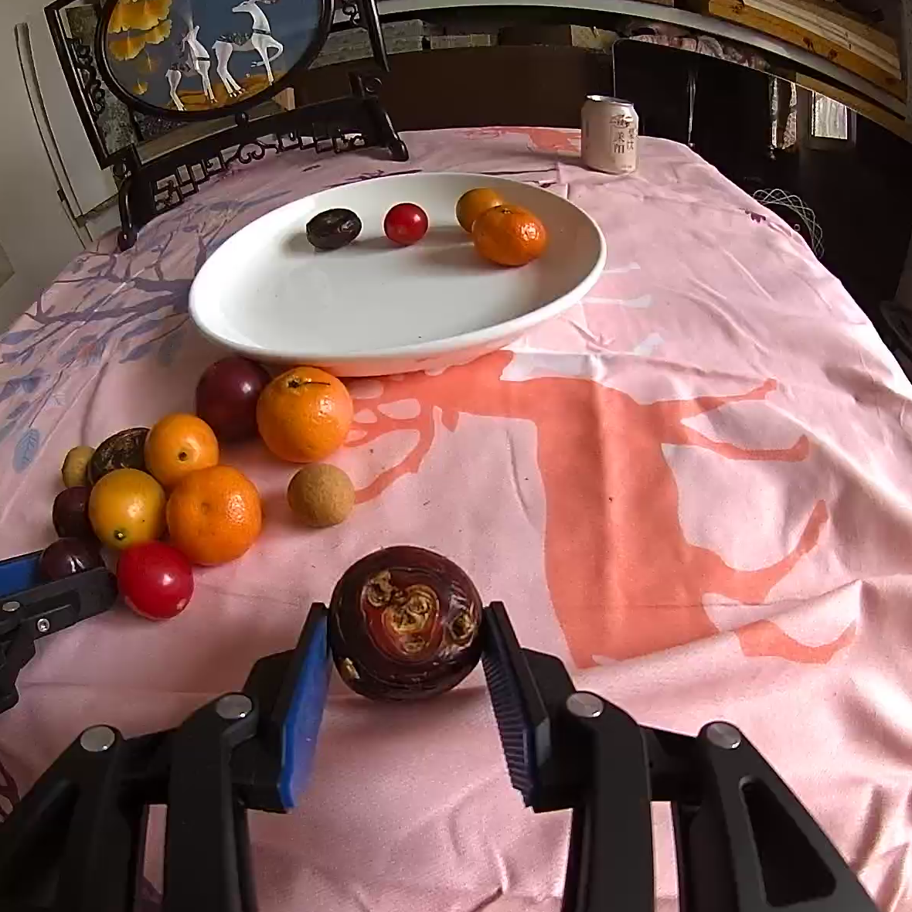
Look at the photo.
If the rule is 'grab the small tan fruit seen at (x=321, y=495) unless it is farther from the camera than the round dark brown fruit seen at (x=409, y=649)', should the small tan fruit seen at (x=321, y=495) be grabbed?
No

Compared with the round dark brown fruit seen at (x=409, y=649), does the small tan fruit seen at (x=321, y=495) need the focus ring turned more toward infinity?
Yes

